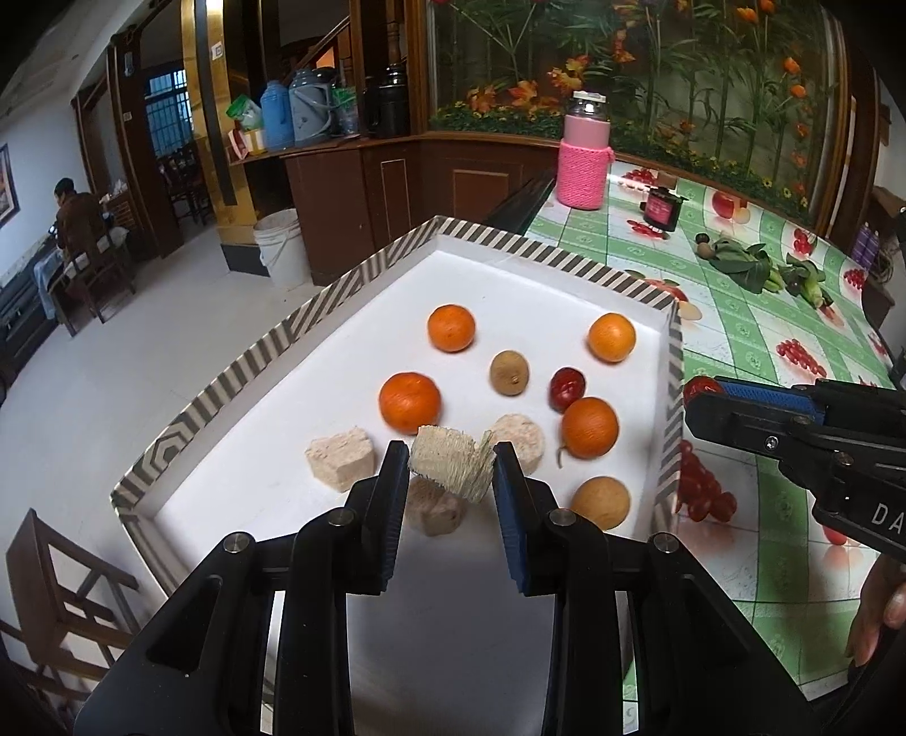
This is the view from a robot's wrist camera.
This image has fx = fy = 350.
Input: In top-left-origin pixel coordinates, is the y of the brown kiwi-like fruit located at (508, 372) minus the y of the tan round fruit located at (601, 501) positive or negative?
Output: negative
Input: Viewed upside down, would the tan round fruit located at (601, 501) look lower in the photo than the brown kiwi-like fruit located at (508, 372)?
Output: no
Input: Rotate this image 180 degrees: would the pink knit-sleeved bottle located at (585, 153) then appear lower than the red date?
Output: yes
